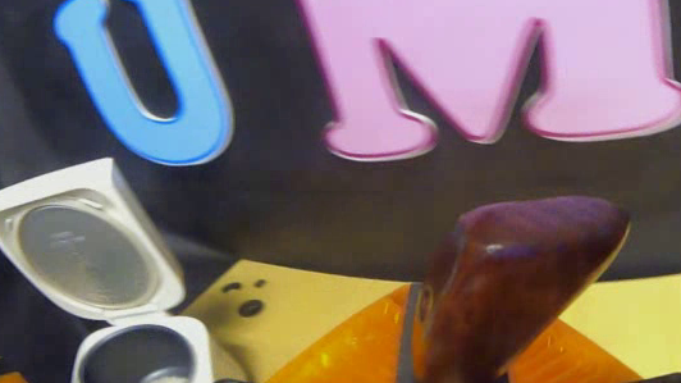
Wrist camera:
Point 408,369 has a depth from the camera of ten centimetres.
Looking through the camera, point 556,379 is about eight centimetres away.
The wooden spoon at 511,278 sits six centimetres from the camera.
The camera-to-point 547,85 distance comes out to thirty centimetres.
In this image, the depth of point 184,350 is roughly forty-seven centimetres.
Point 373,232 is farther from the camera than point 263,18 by twenty centimetres.
